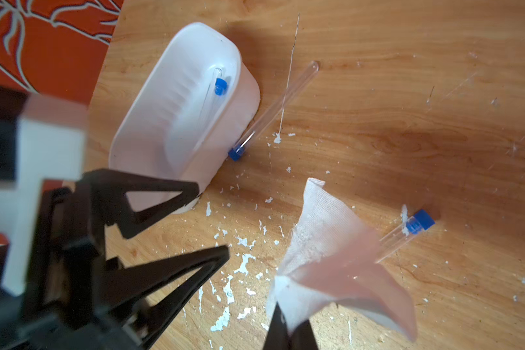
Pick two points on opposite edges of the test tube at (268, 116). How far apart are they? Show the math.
Physical size ≈ 16.7 cm
Edges: (231, 157), (318, 62)
Apparent size = √((318 − 231)² + (157 − 62)²) = 129 px
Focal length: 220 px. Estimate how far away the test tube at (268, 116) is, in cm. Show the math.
Depth = focal length × physical size / apparent size = 220 × 16.7 / 129 = 28.5 cm
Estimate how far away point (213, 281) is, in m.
0.30
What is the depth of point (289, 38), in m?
0.31
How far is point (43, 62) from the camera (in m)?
0.51
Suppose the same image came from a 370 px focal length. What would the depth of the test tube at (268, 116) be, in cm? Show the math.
Depth = focal length × physical size / apparent size = 370 × 16.7 / 129 = 47.9 cm
